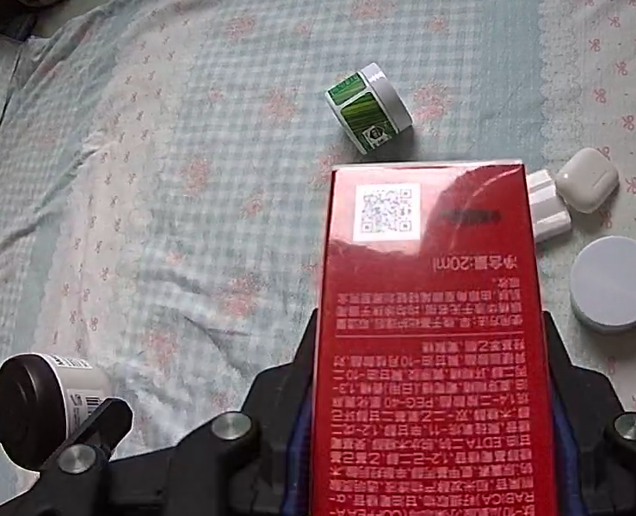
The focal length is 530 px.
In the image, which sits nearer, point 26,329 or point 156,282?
point 156,282

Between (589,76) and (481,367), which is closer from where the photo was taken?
(481,367)

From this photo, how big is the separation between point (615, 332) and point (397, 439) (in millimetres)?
340

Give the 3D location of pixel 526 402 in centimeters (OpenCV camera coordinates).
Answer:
(3.3, 2.5, 8.0)

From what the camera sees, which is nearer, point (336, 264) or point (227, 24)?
point (336, 264)

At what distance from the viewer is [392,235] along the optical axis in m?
0.100

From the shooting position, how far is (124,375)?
540 millimetres

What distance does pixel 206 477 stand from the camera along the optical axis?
2.81 inches

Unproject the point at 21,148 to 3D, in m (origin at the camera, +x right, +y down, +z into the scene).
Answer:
(-0.515, -0.164, 0.785)

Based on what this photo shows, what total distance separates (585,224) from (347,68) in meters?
0.301

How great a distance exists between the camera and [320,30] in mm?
576

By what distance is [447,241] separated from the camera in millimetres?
97

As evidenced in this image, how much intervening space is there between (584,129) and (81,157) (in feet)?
2.113

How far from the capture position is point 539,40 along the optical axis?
45.8 cm

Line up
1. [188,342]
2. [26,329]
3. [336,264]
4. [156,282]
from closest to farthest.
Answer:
1. [336,264]
2. [188,342]
3. [156,282]
4. [26,329]

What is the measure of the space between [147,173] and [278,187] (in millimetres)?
195

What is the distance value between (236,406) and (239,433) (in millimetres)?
422

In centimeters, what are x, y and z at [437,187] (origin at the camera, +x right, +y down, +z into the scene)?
(2.4, -1.4, 10.2)

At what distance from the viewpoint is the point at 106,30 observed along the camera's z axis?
77.5 cm

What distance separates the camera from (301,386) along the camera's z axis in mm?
93

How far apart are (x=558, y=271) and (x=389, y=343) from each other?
354 millimetres

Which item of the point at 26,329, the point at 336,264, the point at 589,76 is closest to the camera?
the point at 336,264

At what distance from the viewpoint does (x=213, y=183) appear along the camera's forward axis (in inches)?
22.46
